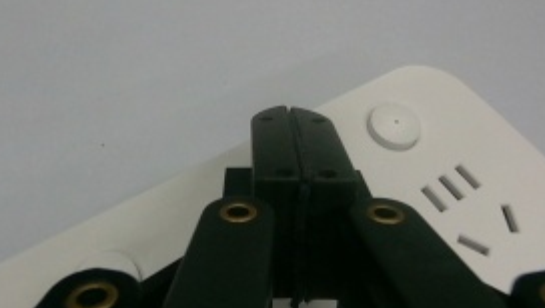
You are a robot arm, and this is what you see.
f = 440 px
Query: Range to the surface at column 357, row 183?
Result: 9.1 centimetres
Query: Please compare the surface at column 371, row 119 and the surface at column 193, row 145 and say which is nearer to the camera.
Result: The surface at column 371, row 119
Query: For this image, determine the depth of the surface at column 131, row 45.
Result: 17.4 centimetres
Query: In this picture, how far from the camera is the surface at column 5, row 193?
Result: 13.5 centimetres
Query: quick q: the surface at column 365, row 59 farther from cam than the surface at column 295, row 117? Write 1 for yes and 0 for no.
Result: 1
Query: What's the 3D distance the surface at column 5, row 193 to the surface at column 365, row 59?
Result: 14.2 centimetres
